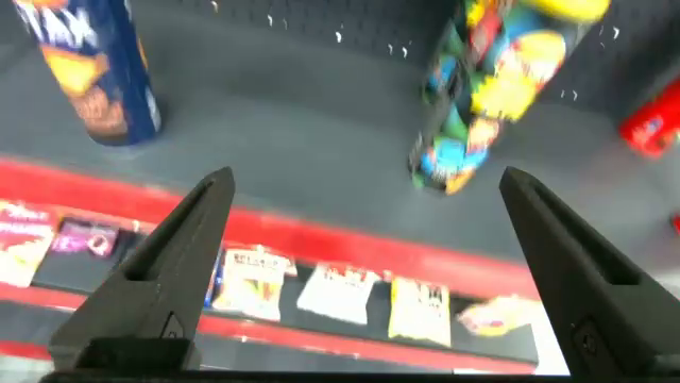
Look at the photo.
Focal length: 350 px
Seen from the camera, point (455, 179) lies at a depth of 339 mm.
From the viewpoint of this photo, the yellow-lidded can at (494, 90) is 260 mm away.
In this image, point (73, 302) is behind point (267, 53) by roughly 187 mm.
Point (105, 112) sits 280 mm from the camera.
